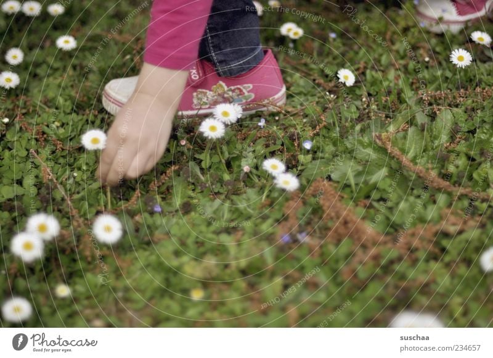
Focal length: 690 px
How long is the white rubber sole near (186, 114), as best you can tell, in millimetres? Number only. 169
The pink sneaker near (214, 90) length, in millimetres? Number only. 171
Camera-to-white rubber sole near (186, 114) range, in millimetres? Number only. 633
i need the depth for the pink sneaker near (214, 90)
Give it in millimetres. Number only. 646
